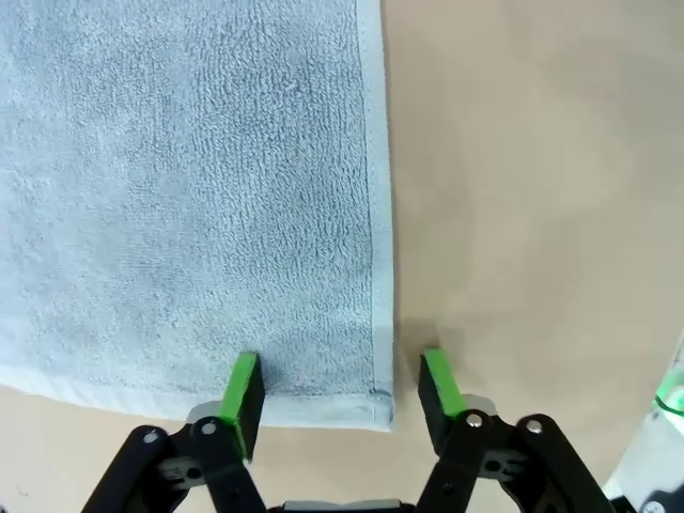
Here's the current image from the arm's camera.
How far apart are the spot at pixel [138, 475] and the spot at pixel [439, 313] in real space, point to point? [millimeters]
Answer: 113 millimeters.
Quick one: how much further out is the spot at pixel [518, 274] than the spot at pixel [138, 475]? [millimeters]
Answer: 57 millimeters.
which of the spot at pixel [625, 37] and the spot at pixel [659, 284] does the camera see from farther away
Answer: The spot at pixel [659, 284].
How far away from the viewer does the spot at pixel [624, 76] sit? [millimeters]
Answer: 103 millimeters.
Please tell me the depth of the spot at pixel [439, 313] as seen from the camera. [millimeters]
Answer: 140 millimeters.
